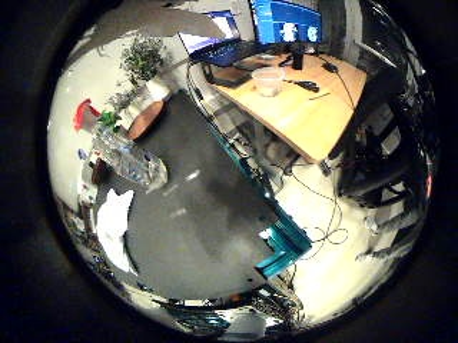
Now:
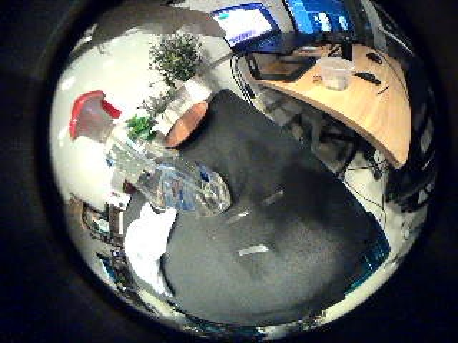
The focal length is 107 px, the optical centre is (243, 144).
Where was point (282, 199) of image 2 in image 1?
[199, 177]
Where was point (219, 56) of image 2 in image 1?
[181, 59]
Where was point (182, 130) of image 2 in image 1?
[140, 125]
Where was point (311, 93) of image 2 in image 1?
[243, 99]
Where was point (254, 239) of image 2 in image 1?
[180, 205]
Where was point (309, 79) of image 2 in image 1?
[250, 85]
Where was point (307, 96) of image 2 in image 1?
[239, 101]
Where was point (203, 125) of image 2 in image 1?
[158, 121]
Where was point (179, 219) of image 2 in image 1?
[135, 198]
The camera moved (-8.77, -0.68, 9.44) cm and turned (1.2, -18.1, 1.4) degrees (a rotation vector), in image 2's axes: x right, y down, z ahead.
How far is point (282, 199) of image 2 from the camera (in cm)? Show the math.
Match in image 1: (199, 177)
Lens distortion: too large to triangulate
Depth by eye ≈ 15.8 cm
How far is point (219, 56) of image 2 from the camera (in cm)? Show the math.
Match in image 1: (181, 59)
Lens distortion: too large to triangulate
Depth by eye ≈ 48.1 cm
